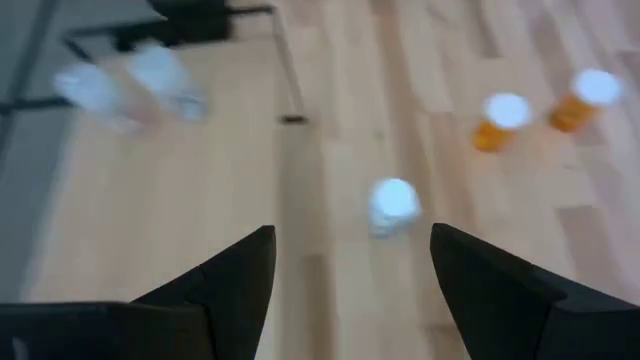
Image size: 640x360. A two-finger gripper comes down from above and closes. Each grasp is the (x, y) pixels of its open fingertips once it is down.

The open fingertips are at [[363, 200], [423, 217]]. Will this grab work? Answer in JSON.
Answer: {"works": true}

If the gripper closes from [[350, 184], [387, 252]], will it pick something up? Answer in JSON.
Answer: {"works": false, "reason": "slips"}

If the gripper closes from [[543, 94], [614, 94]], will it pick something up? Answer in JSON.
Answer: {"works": true}

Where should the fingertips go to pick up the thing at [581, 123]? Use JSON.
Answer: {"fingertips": [[556, 87], [606, 119]]}

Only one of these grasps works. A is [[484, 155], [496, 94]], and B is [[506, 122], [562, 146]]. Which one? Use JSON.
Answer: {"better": "A", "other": "finger_hits_object"}

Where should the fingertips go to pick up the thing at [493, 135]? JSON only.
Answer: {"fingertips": [[472, 112], [522, 139]]}

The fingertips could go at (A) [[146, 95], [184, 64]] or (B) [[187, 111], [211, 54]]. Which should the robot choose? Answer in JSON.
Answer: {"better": "A", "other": "slips"}

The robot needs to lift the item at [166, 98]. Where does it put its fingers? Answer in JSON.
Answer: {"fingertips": [[146, 99], [188, 65]]}

